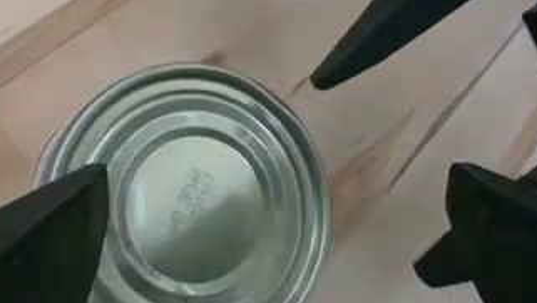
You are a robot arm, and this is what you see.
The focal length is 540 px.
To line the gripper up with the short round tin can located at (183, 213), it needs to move 23 millimeters left.
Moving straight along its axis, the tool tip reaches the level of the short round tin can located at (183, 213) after 25 millimeters.
